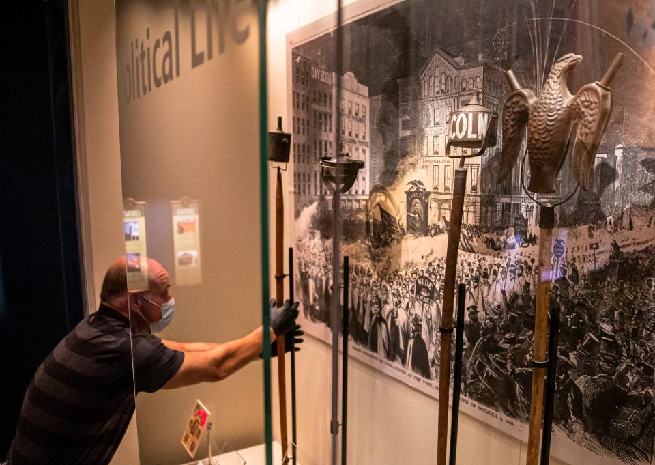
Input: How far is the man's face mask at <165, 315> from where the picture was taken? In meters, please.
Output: 2.63
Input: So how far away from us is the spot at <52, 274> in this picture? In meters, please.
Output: 3.91
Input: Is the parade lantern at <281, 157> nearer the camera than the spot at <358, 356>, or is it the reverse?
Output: parade lantern at <281, 157>
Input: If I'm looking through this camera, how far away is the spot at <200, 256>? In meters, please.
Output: 2.38
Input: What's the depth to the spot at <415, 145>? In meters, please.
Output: 3.42
